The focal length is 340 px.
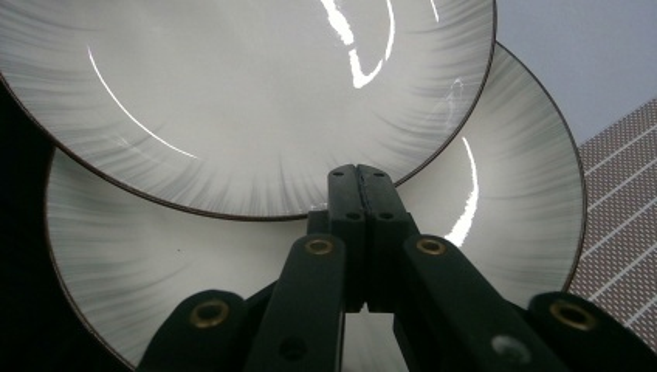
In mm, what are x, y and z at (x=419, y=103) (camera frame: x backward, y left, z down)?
(-148, -40, -36)

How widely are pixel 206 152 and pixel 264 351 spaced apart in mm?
105

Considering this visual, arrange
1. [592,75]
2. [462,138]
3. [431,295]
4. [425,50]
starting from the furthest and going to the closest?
[592,75]
[425,50]
[462,138]
[431,295]

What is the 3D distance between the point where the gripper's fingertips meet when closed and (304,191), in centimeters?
2.5

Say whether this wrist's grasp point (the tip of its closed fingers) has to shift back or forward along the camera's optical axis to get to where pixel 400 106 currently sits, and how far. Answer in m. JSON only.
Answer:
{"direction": "forward", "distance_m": 0.039}

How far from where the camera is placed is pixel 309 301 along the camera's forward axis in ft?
0.181

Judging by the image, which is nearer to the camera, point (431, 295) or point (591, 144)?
point (431, 295)

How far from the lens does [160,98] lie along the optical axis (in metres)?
0.143

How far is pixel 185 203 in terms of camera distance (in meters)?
0.113

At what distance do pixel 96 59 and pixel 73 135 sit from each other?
1.74 inches

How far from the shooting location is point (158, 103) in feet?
0.464

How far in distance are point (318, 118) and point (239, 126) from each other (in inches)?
1.39

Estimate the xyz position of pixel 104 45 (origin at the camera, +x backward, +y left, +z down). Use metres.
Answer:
(-0.139, 0.093, -0.058)

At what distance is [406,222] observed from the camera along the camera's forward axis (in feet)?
0.241

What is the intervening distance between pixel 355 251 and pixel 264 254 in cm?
4.8

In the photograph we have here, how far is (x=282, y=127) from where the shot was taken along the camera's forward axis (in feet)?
0.492

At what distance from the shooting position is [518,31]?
0.683 feet

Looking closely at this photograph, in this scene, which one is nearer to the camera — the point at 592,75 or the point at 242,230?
the point at 242,230

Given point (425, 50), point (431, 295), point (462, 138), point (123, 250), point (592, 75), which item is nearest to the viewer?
point (431, 295)

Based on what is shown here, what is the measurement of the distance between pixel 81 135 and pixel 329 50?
112 mm

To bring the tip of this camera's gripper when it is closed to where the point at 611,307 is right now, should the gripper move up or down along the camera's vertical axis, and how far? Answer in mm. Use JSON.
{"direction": "down", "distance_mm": 39}

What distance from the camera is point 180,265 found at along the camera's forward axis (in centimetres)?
11.4

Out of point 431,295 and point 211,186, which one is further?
point 211,186

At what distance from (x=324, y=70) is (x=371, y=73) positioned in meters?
0.023

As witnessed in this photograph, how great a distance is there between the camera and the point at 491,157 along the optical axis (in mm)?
120

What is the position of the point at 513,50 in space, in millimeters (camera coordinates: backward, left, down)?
(-199, -111, -81)

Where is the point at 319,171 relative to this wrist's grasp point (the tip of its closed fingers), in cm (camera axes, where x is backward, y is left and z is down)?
(-2.5, 1.2, -1.2)
